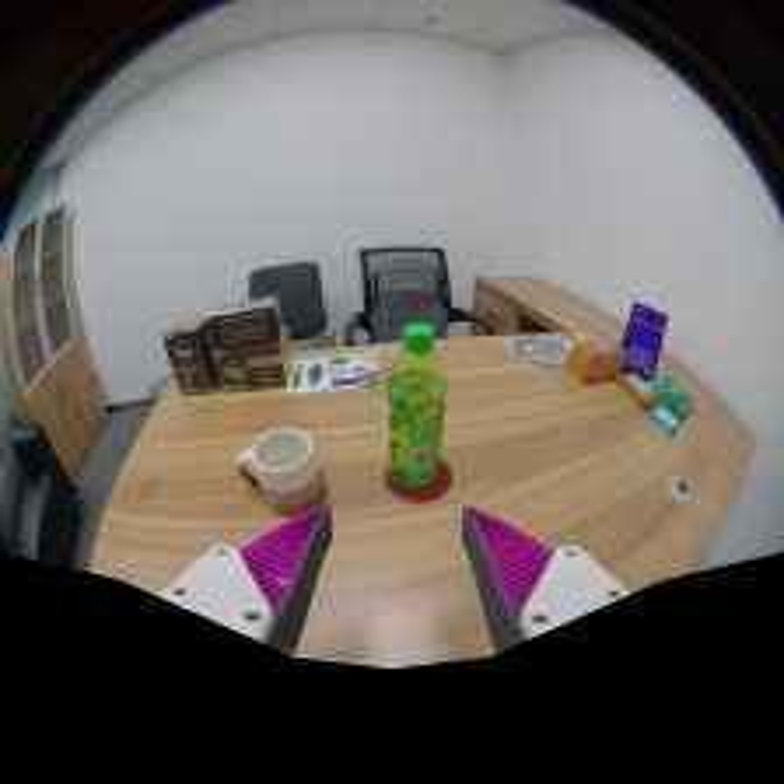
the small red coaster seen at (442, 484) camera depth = 37 cm
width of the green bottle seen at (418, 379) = 5 cm
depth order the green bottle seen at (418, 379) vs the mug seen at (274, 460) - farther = the mug
